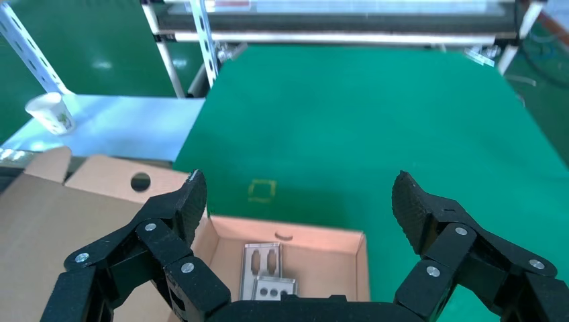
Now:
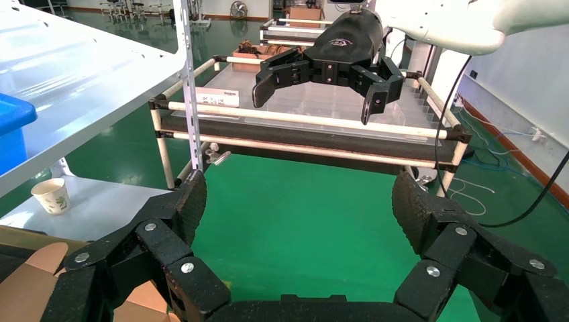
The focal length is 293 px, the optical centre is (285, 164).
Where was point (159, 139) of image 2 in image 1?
[159, 45]
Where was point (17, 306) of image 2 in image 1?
[29, 221]
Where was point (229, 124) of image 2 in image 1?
[239, 16]
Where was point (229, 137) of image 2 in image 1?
[241, 30]
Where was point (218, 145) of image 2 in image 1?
[229, 44]
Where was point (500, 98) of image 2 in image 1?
out of view
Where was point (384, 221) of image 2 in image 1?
[449, 101]
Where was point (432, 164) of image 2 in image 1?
[491, 39]
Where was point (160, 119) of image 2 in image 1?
[155, 17]
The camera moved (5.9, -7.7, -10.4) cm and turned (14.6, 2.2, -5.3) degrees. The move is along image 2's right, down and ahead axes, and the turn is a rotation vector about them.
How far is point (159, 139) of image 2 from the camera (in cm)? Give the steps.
Same point in image 1: (159, 45)
Lens distortion: small
Without the rotation = (159, 45) rotated by (-14.6, -2.2, 5.3) degrees = (163, 113)
Shift in y = 113 - 139 = -26 px
Pixels from centre = 113 - 164 = -51 px
Depth = (focal length · move down - pixels from centre · move ahead) / shift = (293 · (-7.7) - (-51) · (-10.4)) / (-26) = (-2256.1 - 530.4) / (-26) = -2786.5 / (-26) = 107.2 cm
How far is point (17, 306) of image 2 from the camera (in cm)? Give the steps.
Same point in image 1: (29, 221)
Lens distortion: small
Without the rotation = (29, 221) rotated by (-14.6, -2.2, 5.3) degrees = (-21, 280)
Shift in x = -21 - 17 = -38 px
Pixels from centre = -21 - 285 = -306 px
Depth = (focal length · move right - pixels from centre · move ahead) / shift = (293 · 5.9 - (-306) · (-10.4)) / (-38) = (1728.7 - 3182.4) / (-38) = -1453.7 / (-38) = 38.3 cm
